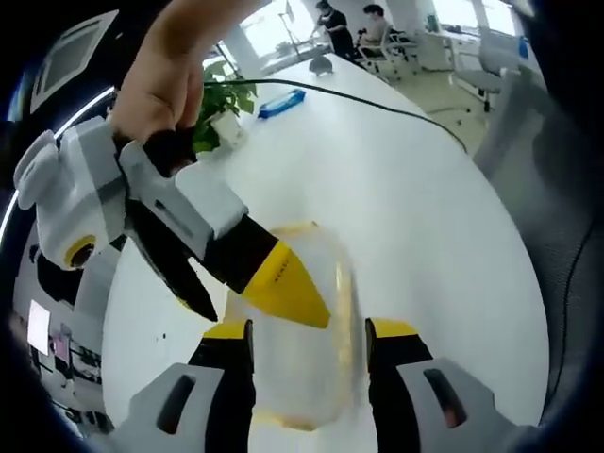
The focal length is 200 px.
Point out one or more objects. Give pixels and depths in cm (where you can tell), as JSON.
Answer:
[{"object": "potted plant", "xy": [222, 103], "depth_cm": 46.4}, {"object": "clear plastic food container", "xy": [298, 354]}, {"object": "white table", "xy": [434, 216], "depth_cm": 21.5}, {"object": "yellow latch", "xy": [294, 228], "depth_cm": 28.8}, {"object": "black cable", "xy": [377, 105]}, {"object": "grey chair", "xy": [558, 189]}]

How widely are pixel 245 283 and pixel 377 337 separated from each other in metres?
0.067

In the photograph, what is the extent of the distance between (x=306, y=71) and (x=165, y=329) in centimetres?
133.0

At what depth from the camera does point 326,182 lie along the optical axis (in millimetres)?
318

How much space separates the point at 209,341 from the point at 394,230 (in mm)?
222

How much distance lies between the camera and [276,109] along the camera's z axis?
57.8cm

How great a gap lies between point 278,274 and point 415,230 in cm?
19.2

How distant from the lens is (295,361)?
185mm

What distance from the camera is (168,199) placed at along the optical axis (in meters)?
0.071

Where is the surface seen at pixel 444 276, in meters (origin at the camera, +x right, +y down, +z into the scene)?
(0.148, 0.054, 0.175)

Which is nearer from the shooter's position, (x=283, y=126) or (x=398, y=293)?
(x=398, y=293)

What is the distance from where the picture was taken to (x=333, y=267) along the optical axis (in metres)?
0.234

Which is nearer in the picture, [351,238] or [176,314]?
[351,238]

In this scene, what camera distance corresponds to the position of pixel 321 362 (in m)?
0.175

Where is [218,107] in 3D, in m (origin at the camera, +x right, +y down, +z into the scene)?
(-0.258, -0.343, 0.461)

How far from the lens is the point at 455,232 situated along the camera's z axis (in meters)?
0.193

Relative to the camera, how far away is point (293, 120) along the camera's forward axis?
20.17 inches

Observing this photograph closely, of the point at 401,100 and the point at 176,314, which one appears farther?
the point at 401,100
